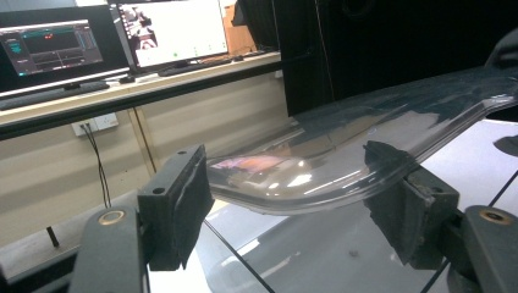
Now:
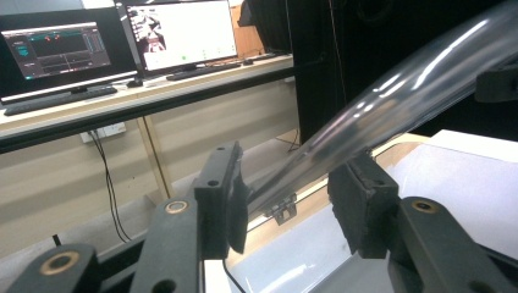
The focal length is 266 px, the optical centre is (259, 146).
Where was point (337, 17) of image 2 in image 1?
[323, 13]
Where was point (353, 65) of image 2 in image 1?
[340, 59]
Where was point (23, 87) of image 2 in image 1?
[16, 83]
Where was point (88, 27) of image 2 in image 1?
[80, 24]
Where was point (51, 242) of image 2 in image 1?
[46, 235]
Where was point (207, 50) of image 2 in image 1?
[198, 47]
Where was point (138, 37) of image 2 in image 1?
[130, 34]
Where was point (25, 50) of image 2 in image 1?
[17, 47]
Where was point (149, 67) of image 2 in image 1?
[141, 64]
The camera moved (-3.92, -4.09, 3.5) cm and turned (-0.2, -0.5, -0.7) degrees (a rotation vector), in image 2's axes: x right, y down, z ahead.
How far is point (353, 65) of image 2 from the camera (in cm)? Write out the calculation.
In image 1: (340, 59)
Lens distortion: small
Corrected for the turn = (340, 59) rotated by (0.2, 0.5, 0.7) degrees = (344, 59)
Parallax in x = 344 - 353 = -9 px, too small to triangulate
Estimated depth ≈ 136.7 cm
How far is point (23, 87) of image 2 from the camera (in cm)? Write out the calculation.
In image 1: (16, 83)
Lens distortion: small
Corrected for the turn = (16, 83) rotated by (0.2, 0.5, 0.7) degrees = (21, 80)
Parallax in y = 80 - 87 = -7 px, too small to triangulate
Estimated depth ≈ 122.0 cm
